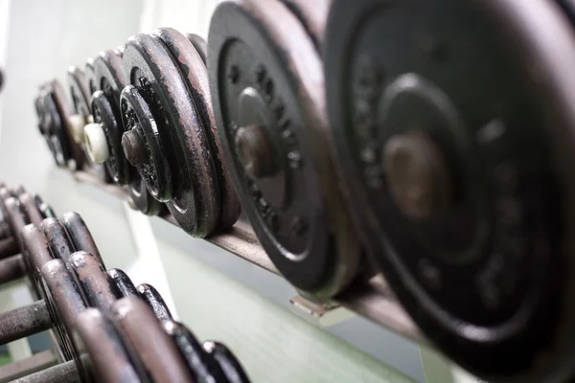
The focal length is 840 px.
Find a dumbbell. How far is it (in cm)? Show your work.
Pixel: (175, 131)
Edges: (147, 33), (206, 235)
Size in pixels = √((206 − 147)² + (235 − 33)²) = 210 px
Actual size ≈ 22.1 cm
Depth = focal length × actual size / size in pixels = 840 × 22.1 / 210 = 88.4 cm
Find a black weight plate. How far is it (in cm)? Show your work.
Pixel: (175, 134)
Edges: (143, 34), (208, 234)
Size in pixels = √((208 − 143)² + (234 − 34)²) = 210 px
Actual size ≈ 21.9 cm
Depth = focal length × actual size / size in pixels = 840 × 21.9 / 210 = 87.6 cm
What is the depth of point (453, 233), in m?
0.573
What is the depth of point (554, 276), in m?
0.526
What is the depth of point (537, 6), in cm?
52.4
